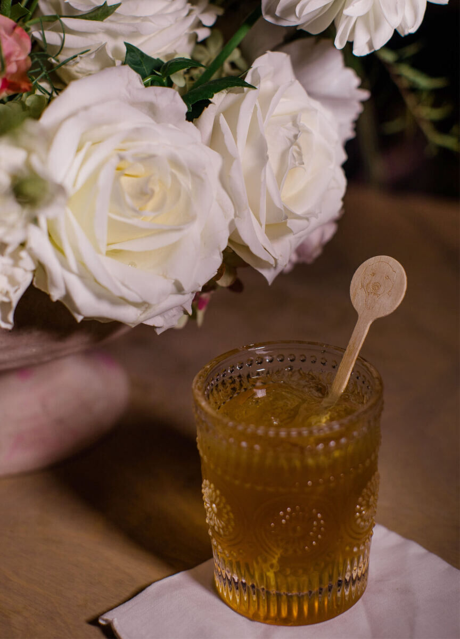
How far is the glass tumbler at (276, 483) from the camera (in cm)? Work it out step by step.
Endpoints: (290, 340), (290, 626)
Actual span ≈ 16.8 cm
Apparent span = 626 - 340 = 286 px
Focal length ≈ 620 px
Distance = focal length * actual span / apparent span = 620 * 16.8 / 286 = 36.4 cm
